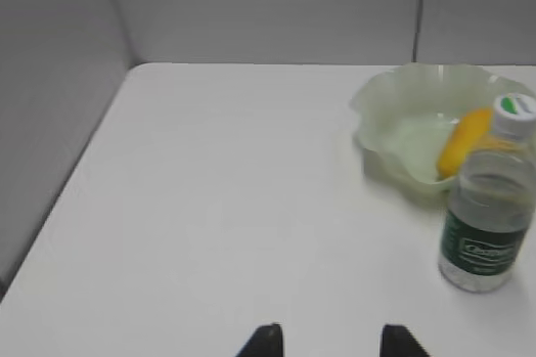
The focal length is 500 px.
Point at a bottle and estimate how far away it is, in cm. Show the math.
Location: (499, 181)
Edge pixels: (456, 179), (535, 206)
Size in the image = √((535 - 456)² + (206 - 179)²) = 83 px
Real size ≈ 5.9 cm
Distance from the camera = focal length · real size / size in the image = 500 · 5.9 / 83 = 35.5 cm
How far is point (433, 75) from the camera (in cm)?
60.0
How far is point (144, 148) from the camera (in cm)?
57.2
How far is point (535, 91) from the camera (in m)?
0.66
